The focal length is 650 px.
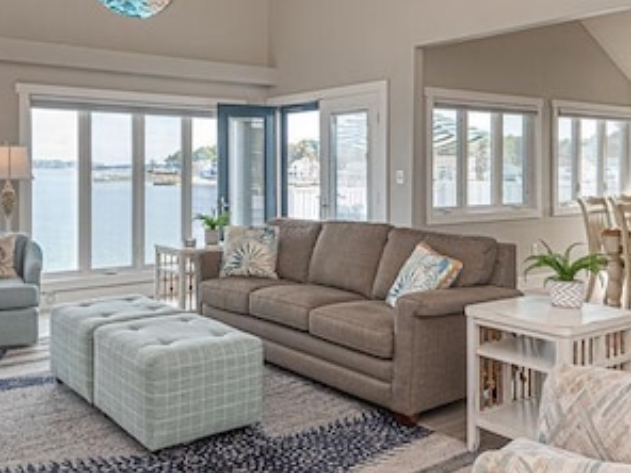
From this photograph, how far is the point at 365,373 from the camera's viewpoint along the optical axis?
3.65m

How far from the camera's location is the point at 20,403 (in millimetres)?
3424

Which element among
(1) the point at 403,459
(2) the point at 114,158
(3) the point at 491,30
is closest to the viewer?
(1) the point at 403,459

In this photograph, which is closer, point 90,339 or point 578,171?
point 90,339

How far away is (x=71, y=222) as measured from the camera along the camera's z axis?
5.98m

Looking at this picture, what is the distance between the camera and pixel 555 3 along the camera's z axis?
4.80 m

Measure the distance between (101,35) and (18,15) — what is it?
0.81 m

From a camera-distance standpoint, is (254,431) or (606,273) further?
(606,273)

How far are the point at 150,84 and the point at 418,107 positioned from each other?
8.41ft

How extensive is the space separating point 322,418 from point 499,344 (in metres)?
0.94

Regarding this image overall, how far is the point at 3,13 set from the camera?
5.22 m

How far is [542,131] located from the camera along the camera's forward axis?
770 cm

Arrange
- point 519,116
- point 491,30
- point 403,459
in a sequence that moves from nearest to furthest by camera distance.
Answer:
point 403,459 → point 491,30 → point 519,116

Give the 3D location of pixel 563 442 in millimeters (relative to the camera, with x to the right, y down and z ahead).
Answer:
(689, 579, 2138)

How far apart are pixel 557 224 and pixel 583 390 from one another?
6.10 meters

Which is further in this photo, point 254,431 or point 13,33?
point 13,33

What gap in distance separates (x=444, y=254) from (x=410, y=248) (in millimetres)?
271

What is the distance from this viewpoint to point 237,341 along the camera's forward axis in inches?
125

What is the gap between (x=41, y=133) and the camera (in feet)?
18.6

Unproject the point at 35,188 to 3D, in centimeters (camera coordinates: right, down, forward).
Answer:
(-259, -43, 568)

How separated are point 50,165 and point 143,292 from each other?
1592 mm

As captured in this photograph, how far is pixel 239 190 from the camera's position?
22.7 ft

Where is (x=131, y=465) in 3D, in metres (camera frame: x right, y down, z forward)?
(-0.81, 0.99, 2.85)
